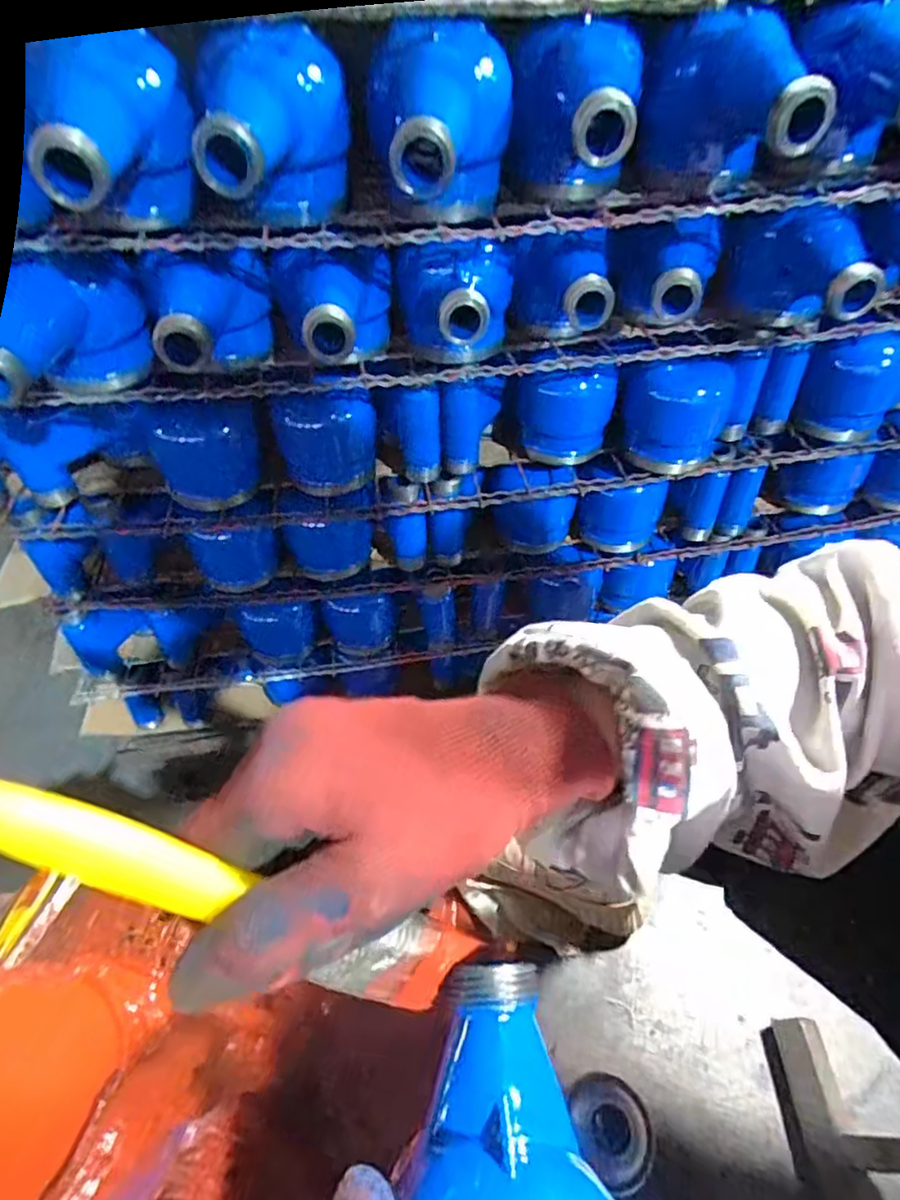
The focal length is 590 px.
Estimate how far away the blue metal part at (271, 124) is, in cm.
30.8
